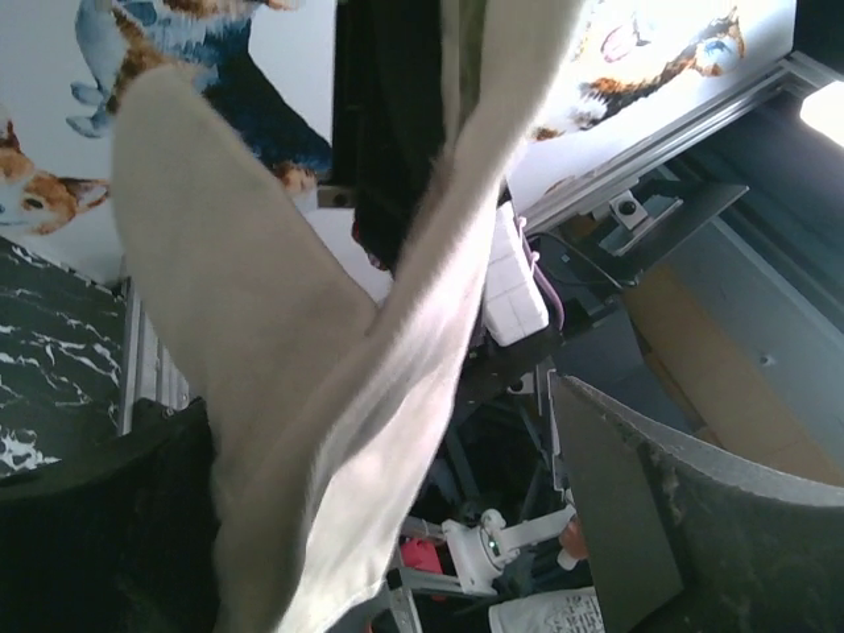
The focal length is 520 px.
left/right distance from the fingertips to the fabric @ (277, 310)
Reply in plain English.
Around 1.0 inches left.
